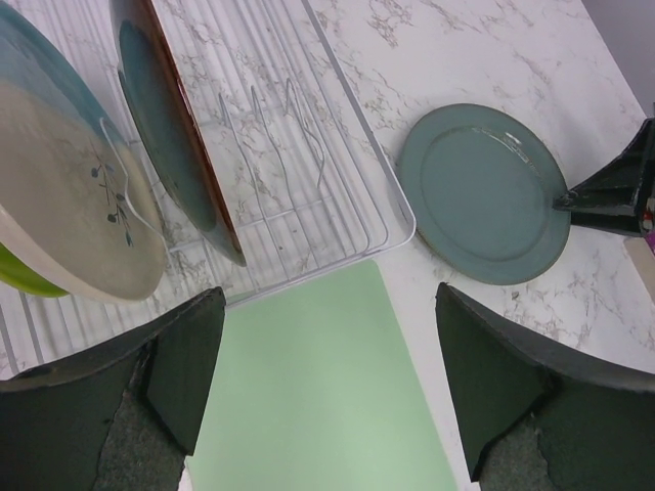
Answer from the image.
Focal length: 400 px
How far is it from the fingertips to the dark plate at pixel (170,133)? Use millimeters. 119 millimeters.
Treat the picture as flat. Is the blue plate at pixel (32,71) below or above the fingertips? Above.
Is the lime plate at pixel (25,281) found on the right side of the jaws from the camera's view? Nope.
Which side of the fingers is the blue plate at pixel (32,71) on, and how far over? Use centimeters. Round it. 20 centimeters to the left.
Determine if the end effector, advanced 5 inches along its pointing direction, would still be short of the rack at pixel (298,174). Yep.
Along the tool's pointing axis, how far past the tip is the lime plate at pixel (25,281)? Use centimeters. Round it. 7 centimeters.
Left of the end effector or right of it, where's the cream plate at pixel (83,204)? Left.
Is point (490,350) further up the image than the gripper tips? Nope.
